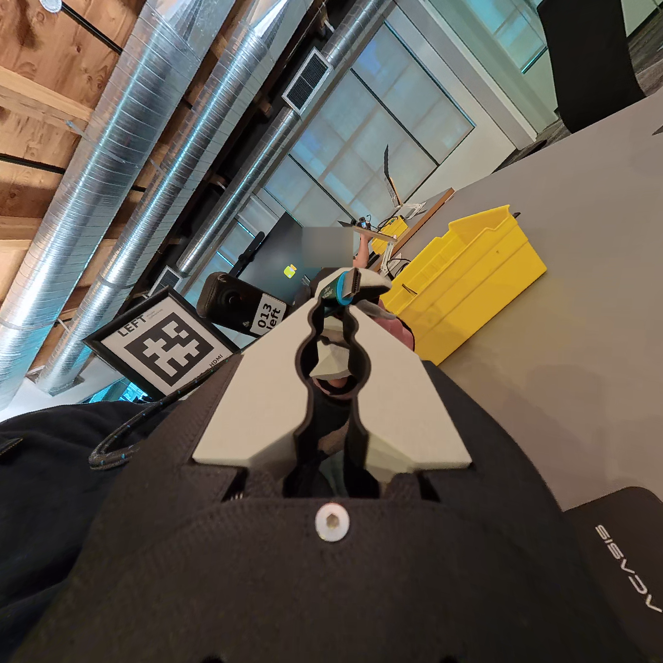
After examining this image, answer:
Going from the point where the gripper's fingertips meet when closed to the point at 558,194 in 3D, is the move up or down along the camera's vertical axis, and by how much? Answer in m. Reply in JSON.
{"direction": "up", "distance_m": 0.233}

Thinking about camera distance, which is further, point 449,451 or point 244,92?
point 244,92

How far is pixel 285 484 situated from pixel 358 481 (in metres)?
0.142

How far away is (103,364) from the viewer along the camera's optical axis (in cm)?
498.2

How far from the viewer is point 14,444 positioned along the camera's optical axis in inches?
12.05

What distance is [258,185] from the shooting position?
4886 mm

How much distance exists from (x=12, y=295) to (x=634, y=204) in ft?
13.684

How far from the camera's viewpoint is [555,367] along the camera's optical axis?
0.251 m

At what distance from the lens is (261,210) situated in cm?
474.4

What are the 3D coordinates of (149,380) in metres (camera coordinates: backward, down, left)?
(-0.700, 0.123, 0.458)

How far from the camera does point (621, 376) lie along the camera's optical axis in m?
0.203

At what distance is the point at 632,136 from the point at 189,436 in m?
0.729

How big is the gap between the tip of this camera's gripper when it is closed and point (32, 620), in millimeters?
320

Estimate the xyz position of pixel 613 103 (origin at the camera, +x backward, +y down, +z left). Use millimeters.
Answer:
(-811, -665, -822)

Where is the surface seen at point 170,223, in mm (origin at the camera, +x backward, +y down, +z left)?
(-3375, -1305, 1959)

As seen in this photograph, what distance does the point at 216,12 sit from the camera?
2066 millimetres

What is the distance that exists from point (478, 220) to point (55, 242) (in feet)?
11.187

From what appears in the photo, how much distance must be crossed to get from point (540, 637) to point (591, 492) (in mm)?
193

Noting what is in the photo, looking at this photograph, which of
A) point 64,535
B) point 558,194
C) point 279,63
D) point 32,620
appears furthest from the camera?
point 279,63

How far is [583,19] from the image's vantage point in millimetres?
787

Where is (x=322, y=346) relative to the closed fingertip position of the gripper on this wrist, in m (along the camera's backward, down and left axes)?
(-0.022, 0.024, 0.006)

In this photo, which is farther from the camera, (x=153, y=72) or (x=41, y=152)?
(x=41, y=152)

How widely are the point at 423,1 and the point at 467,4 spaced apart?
0.570 meters

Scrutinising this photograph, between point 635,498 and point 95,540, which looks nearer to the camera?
point 95,540

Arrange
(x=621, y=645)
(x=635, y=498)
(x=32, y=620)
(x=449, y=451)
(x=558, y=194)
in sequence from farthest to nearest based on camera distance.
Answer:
1. (x=558, y=194)
2. (x=32, y=620)
3. (x=635, y=498)
4. (x=449, y=451)
5. (x=621, y=645)

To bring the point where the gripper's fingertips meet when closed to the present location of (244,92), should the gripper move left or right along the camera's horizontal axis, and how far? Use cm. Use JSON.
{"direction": "left", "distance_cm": 85.7}

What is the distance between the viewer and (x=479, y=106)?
13.700 feet
